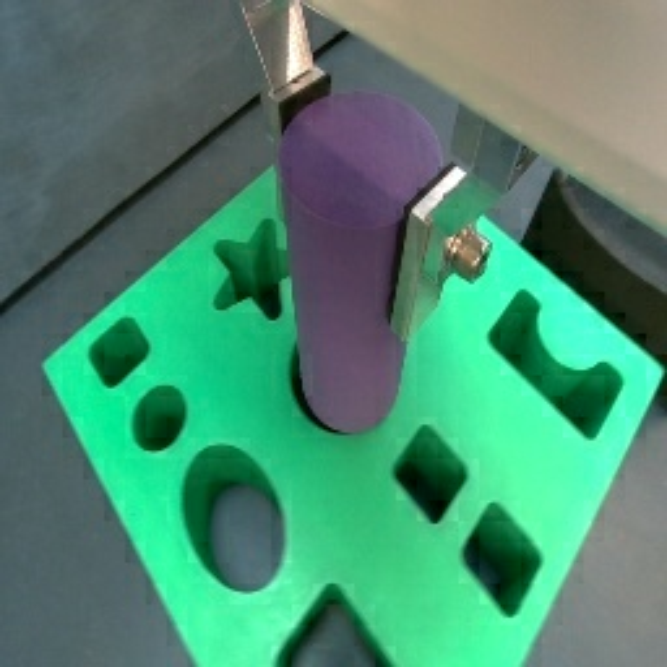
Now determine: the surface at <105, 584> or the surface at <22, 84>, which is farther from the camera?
the surface at <22, 84>
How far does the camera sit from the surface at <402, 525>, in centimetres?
approx. 17.7 cm
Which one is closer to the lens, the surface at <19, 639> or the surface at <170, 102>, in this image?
the surface at <19, 639>
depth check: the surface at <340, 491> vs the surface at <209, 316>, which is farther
the surface at <209, 316>
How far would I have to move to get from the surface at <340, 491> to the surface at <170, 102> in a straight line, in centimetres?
approx. 27.6 cm
